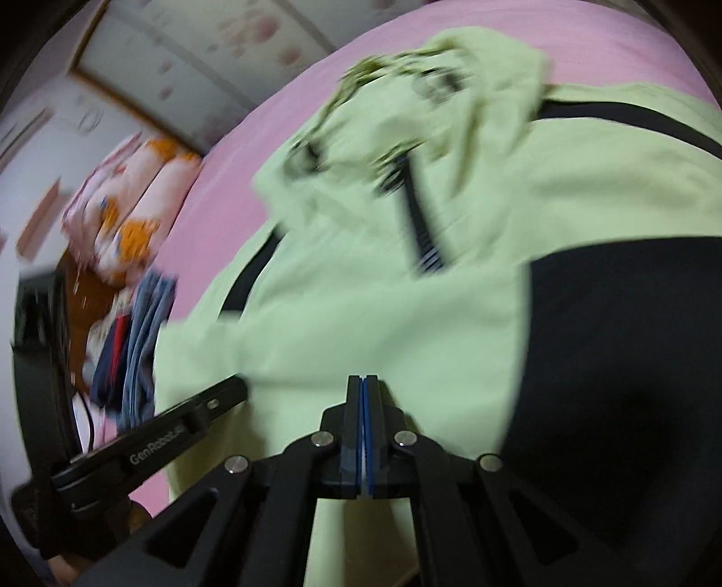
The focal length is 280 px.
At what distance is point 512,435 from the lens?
2.96 inches

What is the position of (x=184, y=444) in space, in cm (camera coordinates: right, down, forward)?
(-8.3, 6.2, 9.8)

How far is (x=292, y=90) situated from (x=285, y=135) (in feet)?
1.76

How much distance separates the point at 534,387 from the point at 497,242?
0.190ft

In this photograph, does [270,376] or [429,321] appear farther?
[270,376]

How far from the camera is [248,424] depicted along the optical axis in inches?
5.47

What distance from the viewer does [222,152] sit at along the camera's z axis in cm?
90.2

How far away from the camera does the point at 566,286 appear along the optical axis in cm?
8.0

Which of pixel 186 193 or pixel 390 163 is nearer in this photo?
pixel 390 163

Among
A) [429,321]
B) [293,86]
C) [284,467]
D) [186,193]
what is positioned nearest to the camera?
[284,467]

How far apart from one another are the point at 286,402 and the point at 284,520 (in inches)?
3.58

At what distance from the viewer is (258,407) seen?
14.0cm

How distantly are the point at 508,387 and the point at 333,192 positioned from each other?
148 mm

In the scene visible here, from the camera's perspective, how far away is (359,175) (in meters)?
0.17

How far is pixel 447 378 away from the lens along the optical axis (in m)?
0.09

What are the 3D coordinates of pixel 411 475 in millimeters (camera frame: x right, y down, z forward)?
(13, 45, 65)

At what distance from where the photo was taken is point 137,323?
0.32m
